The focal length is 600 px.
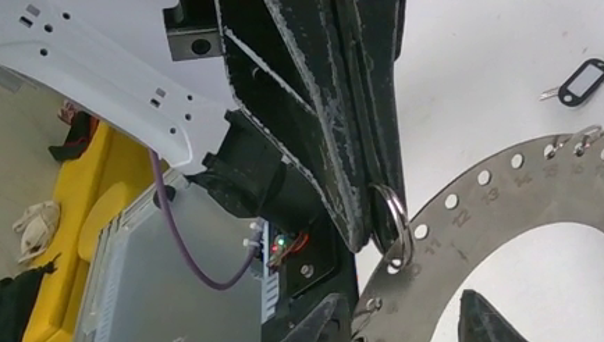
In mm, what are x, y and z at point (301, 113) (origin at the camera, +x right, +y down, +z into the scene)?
(1, -17, 183)

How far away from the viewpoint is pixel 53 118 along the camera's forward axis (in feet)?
11.57

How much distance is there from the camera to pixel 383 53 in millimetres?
156

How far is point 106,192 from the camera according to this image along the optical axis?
284.8 centimetres

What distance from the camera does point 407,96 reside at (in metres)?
0.65

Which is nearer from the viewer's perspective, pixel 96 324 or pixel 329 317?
pixel 329 317

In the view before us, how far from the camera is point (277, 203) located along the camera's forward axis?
0.64m

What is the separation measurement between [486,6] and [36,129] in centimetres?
317.1

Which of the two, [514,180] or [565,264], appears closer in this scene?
[514,180]

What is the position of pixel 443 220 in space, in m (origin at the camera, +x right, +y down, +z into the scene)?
(0.038, 0.013, 0.158)

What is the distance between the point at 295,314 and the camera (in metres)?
0.59

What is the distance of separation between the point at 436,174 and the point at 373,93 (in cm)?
40.9

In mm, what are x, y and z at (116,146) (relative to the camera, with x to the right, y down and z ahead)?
(-865, -105, 3093)

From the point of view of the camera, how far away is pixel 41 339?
242.4 cm

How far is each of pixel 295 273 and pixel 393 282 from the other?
18.78 inches

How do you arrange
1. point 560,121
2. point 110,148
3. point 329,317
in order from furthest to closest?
point 110,148
point 560,121
point 329,317

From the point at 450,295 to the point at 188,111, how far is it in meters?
0.45

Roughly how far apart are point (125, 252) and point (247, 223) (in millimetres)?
333

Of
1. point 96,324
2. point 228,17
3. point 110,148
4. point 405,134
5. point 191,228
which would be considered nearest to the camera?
point 228,17

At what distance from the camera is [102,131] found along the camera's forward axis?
3174mm

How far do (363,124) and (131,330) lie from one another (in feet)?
2.55

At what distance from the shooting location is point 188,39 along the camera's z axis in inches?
8.13

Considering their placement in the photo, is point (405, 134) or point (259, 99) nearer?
point (259, 99)
